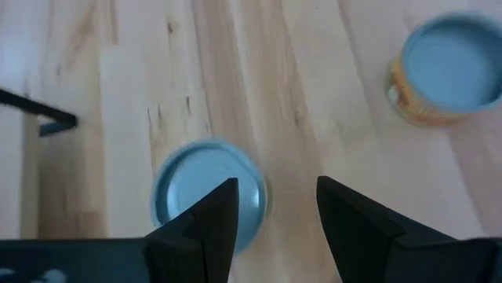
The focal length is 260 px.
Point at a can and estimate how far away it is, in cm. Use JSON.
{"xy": [445, 86], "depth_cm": 15.5}
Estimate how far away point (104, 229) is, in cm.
20.7
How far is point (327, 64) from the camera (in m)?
0.204
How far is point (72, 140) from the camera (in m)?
0.232
